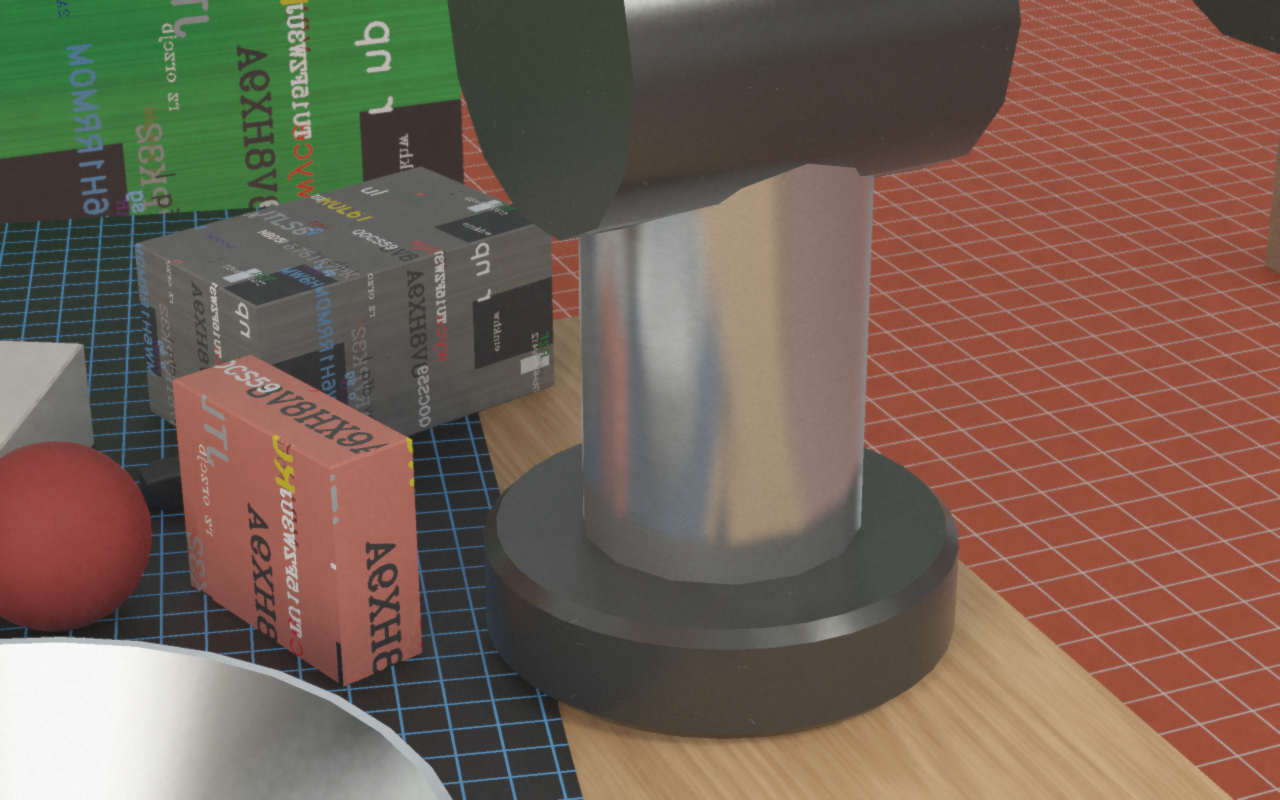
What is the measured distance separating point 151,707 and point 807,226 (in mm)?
214

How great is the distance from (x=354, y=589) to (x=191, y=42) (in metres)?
0.52

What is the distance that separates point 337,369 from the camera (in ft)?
2.71

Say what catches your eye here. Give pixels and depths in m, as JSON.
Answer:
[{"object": "box", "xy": [300, 516], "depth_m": 0.694}]

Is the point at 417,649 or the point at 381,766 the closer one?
the point at 381,766

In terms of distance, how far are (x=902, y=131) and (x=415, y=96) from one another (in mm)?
587

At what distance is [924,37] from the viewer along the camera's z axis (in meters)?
0.63

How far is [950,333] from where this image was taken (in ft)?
8.18

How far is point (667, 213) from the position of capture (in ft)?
2.08

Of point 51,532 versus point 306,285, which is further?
point 306,285

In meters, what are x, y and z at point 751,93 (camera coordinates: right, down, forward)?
(0.028, -0.077, 0.610)

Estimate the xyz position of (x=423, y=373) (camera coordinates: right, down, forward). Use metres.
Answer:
(-0.076, -0.009, 0.851)

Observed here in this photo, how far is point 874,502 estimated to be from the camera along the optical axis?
28.84 inches

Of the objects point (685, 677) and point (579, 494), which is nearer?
point (685, 677)

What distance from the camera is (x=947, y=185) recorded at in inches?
114.16

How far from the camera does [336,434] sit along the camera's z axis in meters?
0.69

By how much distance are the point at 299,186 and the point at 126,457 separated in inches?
14.63

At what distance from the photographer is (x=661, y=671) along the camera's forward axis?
66.8 cm
